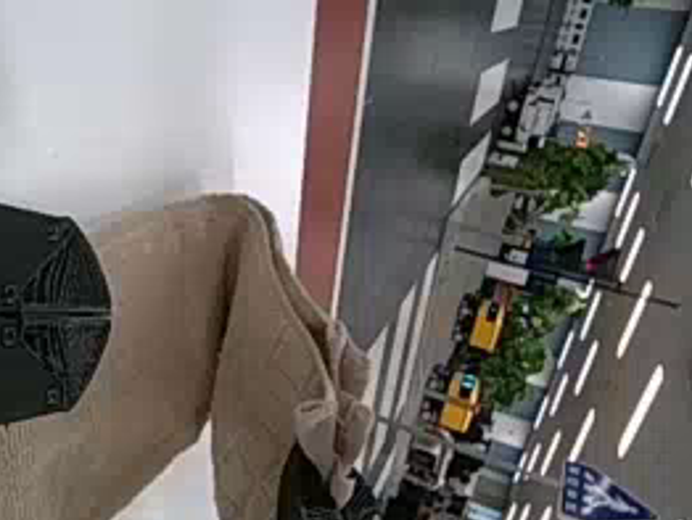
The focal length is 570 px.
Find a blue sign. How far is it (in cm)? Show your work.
Location: (598, 508)
Edge pixels: (562, 491), (649, 510)
Span in pixels = sqrt((649 - 562)^2 + (510 - 491)^2) = 89 px
True span ≈ 45.5 cm
Distance from the camera = focal length * true span / span in pixels = 570 * 45.5 / 89 = 291.4 cm
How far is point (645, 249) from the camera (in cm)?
934.7
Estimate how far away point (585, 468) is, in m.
3.328
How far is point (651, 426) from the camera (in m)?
6.193
